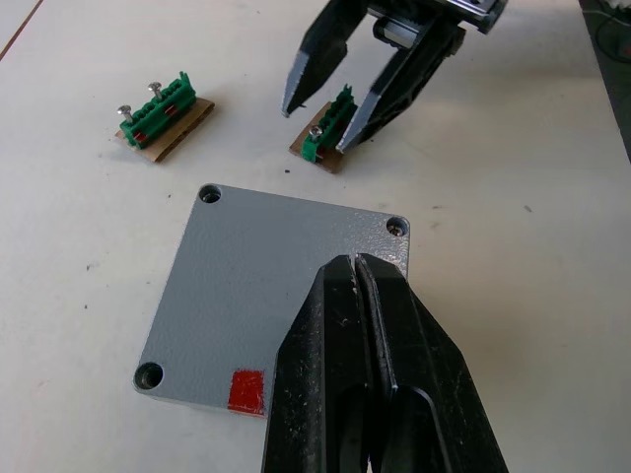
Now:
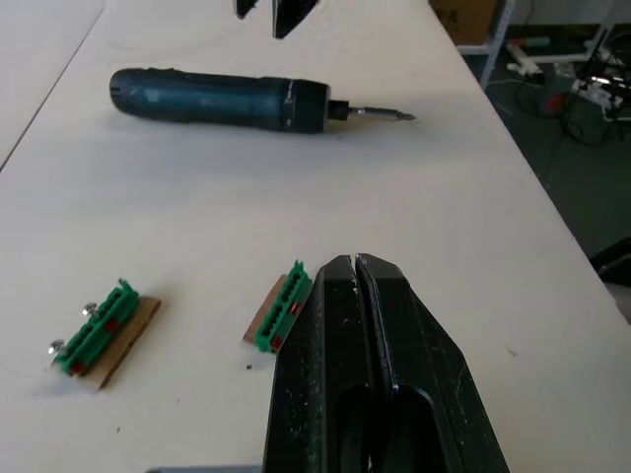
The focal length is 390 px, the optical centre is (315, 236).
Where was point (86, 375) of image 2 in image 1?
[144, 148]
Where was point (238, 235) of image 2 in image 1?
[293, 63]
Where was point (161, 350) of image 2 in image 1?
[211, 143]
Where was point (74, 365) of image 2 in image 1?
[136, 133]
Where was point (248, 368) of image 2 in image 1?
[287, 172]
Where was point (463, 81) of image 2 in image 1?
out of view
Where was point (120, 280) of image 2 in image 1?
[181, 73]
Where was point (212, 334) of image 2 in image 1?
[259, 139]
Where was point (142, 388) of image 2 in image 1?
[192, 169]
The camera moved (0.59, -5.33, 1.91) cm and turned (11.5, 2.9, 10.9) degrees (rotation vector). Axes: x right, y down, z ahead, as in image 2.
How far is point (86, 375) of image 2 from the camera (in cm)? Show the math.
Match in image 1: (144, 148)
Lens distortion: small
Corrected for the turn = (144, 148) rotated by (-11.5, -2.9, -10.9) degrees = (117, 262)
Parallax in y = 262 − 375 = -113 px
Pixels from centre = 262 − 236 = 26 px
Depth = (focal length × move down − pixels from centre × move ahead) / parallax = (390 × (-5.33) − 26 × 1.91) / (-113) = (-2078.7 − 49.66) / (-113) = -2128.36 / (-113) = 18.8 cm
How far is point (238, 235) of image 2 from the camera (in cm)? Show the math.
Match in image 1: (293, 63)
Lens distortion: small
Corrected for the turn = (293, 63) rotated by (-11.5, -2.9, -10.9) degrees = (252, 157)
Parallax in y = 157 − 235 = -78 px
Pixels from centre = 157 − 236 = -79 px
Depth = (focal length × move down − pixels from centre × move ahead) / parallax = (390 × (-5.33) − (-79) × 1.91) / (-78) = (-2078.7 − (-150.89)) / (-78) = -1927.81 / (-78) = 24.7 cm
